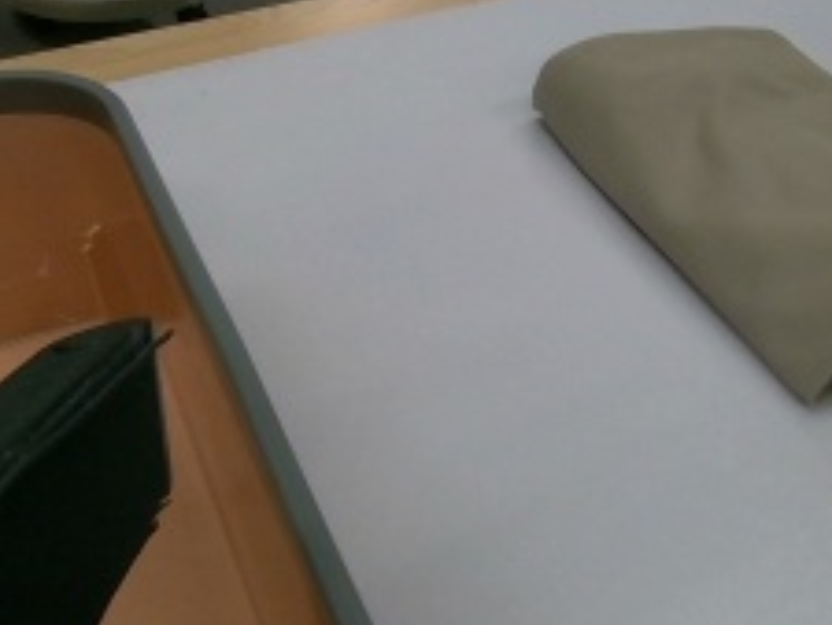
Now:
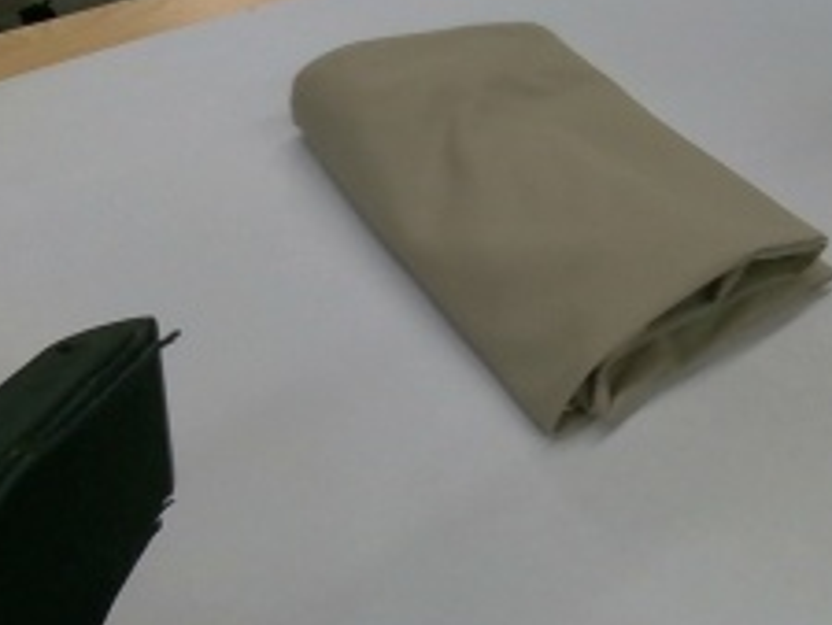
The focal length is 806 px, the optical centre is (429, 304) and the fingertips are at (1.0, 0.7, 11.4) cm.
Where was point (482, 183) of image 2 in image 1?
[738, 169]
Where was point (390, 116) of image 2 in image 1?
[642, 103]
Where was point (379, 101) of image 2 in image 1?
[631, 89]
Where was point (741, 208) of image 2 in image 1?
out of view
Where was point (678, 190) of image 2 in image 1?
out of view
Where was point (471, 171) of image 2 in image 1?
[726, 159]
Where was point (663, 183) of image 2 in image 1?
out of view
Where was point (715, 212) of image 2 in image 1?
out of view
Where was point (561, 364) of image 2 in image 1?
[826, 340]
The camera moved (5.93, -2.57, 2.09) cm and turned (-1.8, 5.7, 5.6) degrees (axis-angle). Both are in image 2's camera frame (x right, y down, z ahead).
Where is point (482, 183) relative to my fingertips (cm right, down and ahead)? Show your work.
Same point in image 1: (738, 169)
Lens distortion: small
Without the rotation = (738, 169) rotated by (1.8, -5.7, -5.6) degrees = (636, 123)
Shift in x = 636 - 482 = 154 px
Pixels from centre = 636 - 429 = 207 px
Depth = (focal length · move right - pixels from centre · move ahead) / shift = (806 · 5.93 - 207 · 2.09) / 154 = (4779.58 - 432.63) / 154 = 4346.95 / 154 = 28.2 cm
Right of the camera = (x - centre x) · depth / focal length = (482 - 429) · 28.2 / 806 = 1.9 cm
Down from the camera = (y - centre y) · depth / focal length = (183 - 304) · 28.2 / 806 = -4.2 cm
Offset = (right, down, depth) - fingertips = (1.9, -4.2, 28.2) - (1.0, 0.7, 11.4) = (0.9, -4.9, 16.8) cm
Between the fingers? no
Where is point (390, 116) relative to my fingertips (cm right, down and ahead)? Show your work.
Same point in image 1: (642, 103)
Lens distortion: small
Without the rotation = (642, 103) rotated by (1.8, -5.7, -5.6) degrees = (538, 64)
Shift in x = 538 - 390 = 148 px
Pixels from centre = 538 - 429 = 109 px
Depth = (focal length · move right - pixels from centre · move ahead) / shift = (806 · 5.93 - 109 · 2.09) / 148 = (4779.58 - 227.81) / 148 = 4551.77 / 148 = 30.8 cm
Right of the camera = (x - centre x) · depth / focal length = (390 - 429) · 30.8 / 806 = -1.5 cm
Down from the camera = (y - centre y) · depth / focal length = (116 - 304) · 30.8 / 806 = -7.2 cm
Offset = (right, down, depth) - fingertips = (-1.5, -7.2, 30.8) - (1.0, 0.7, 11.4) = (-2.5, -7.9, 19.4) cm
Between the fingers? no
